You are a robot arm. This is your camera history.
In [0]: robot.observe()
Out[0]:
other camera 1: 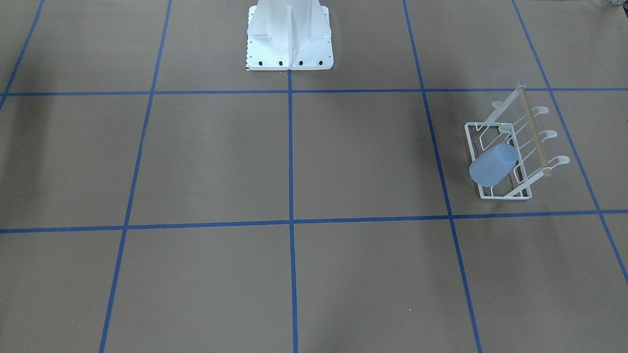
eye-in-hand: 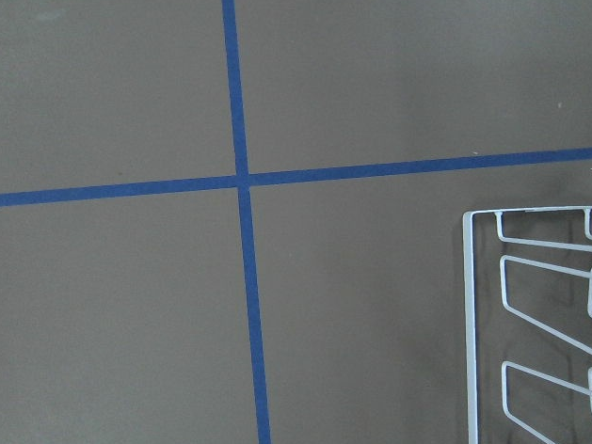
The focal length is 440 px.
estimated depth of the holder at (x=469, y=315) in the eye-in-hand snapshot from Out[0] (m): 0.374
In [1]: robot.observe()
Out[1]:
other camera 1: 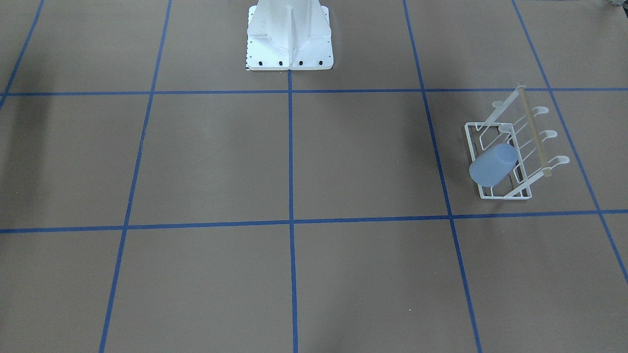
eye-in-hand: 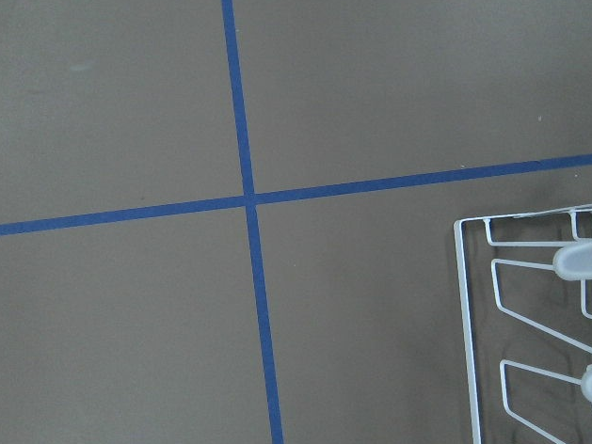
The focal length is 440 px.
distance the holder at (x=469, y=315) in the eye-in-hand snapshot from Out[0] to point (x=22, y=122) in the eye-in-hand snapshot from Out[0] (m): 0.405
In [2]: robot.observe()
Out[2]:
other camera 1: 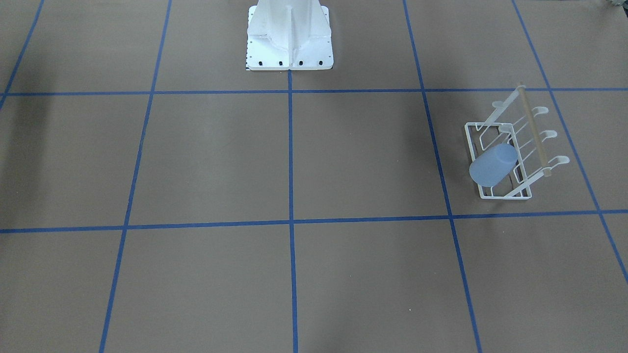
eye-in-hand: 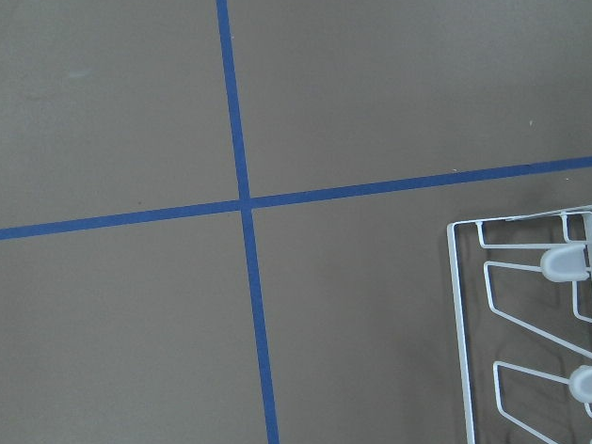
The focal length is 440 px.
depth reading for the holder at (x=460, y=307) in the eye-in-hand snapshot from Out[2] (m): 0.395
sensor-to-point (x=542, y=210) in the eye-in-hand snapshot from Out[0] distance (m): 0.375
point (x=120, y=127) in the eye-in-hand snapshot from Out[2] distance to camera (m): 0.417
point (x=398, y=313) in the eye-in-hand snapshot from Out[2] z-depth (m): 0.404
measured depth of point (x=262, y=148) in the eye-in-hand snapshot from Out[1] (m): 0.410
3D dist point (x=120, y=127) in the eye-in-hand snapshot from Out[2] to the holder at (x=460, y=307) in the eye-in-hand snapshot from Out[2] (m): 0.359
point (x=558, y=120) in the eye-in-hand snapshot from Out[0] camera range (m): 0.380
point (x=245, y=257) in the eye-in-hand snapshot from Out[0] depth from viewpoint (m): 0.365
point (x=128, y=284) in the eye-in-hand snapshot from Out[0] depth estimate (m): 0.360
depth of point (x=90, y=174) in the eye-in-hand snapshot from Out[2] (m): 0.414
